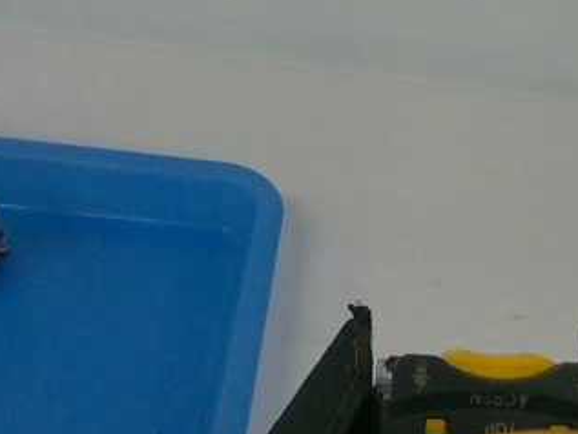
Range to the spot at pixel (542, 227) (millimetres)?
433
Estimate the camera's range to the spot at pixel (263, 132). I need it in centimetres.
48.2
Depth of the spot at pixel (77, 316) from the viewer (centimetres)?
36.9
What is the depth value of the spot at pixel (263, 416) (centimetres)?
33.5
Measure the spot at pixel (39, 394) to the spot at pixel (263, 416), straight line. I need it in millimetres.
96
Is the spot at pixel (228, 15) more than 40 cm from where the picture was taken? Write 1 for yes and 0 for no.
1
